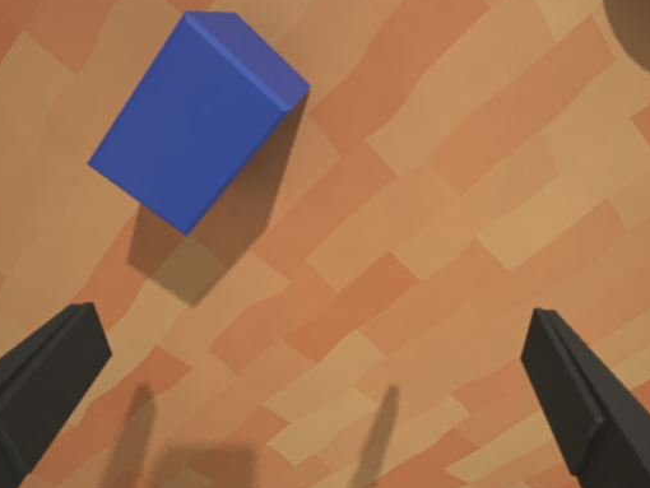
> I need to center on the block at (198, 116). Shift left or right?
In this image, the block at (198, 116) sits on the gripper's left.
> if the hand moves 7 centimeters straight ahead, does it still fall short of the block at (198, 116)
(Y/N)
N
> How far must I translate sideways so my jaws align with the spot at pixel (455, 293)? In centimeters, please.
I need to move sideways to line up with the spot at pixel (455, 293), and the move is 5.2 centimeters to the right.
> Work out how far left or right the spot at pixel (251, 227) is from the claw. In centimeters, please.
The left/right gap between the gripper fingers and the spot at pixel (251, 227) measures 3.3 centimeters to the left.
